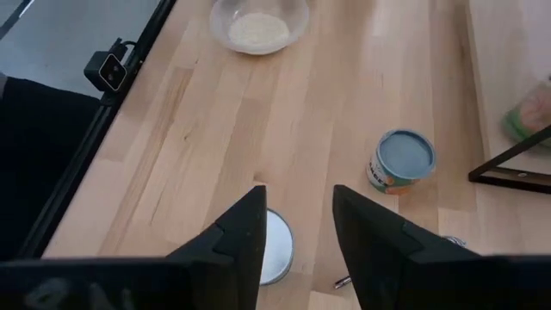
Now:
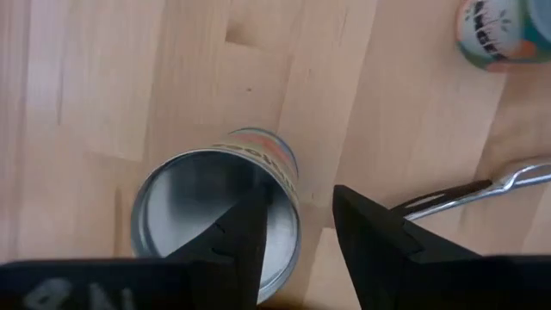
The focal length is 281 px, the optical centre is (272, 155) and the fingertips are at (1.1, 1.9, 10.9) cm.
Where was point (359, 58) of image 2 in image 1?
[322, 187]
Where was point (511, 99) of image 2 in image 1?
[404, 207]
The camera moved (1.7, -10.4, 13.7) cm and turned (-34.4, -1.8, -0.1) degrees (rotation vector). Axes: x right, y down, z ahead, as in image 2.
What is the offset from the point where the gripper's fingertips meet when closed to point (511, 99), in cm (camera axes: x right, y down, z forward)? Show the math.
Same point in image 1: (404, 207)
Lens distortion: small
With the camera's turn undone = (404, 207) rotated by (34.4, 1.8, 0.1) degrees = (426, 30)
Parallax in x = 426 − 511 = -85 px
Pixels from centre = 426 − 272 = 154 px
Depth = (focal length × move right − pixels from centre × move ahead) / parallax = (281 × 1.7 − 154 × 13.7) / (-85) = (477.7 − 2109.8) / (-85) = -1632.1 / (-85) = 19.2 cm
Right of the camera ≈ 16.6 cm
Down from the camera ≈ -3.9 cm
Offset = (right, down, depth) − fingertips = (16.6, -3.9, 19.2) − (1.1, 1.9, 10.9) = (15.5, -5.8, 8.3) cm
Between the fingers? no
